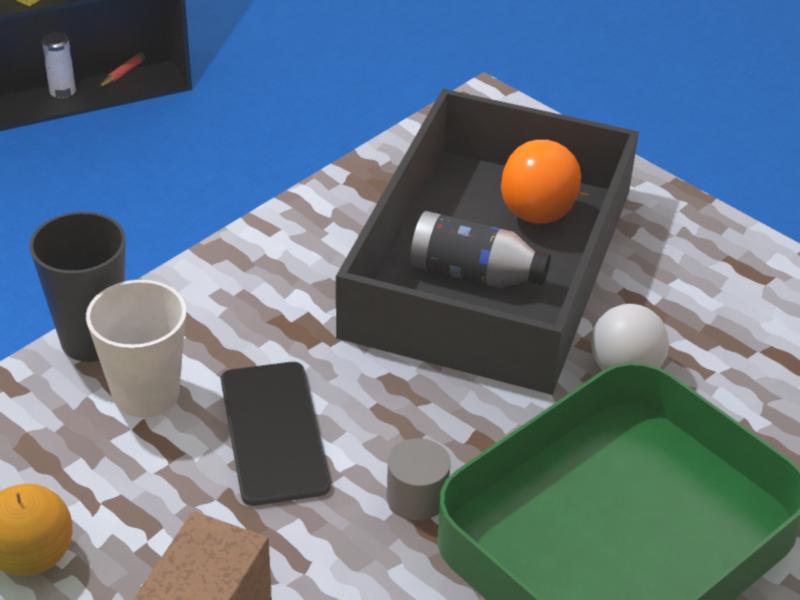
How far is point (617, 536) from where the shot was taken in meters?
1.21

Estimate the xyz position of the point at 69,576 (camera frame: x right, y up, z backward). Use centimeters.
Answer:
(-25.2, -21.1, -116.9)

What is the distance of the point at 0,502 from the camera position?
1140 millimetres

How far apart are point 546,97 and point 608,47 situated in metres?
0.25

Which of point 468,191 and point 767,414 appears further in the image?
point 468,191

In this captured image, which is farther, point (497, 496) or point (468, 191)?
point (468, 191)

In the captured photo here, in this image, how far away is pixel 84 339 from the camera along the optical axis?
131.5 cm

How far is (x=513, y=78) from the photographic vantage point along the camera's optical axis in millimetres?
3322

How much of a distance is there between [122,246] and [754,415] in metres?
0.56

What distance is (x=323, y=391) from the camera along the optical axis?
132.0 cm

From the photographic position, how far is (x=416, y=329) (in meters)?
1.33

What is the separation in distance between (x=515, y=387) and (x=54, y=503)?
1.342 ft

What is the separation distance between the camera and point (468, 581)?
1172mm

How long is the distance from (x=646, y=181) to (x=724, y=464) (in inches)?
14.98

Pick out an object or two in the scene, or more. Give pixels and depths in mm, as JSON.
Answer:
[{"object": "ball", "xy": [629, 337], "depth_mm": 1294}]

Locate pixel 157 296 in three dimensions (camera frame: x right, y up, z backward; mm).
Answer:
(-203, 3, -1281)

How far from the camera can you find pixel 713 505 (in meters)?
1.23

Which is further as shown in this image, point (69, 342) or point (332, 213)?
point (332, 213)
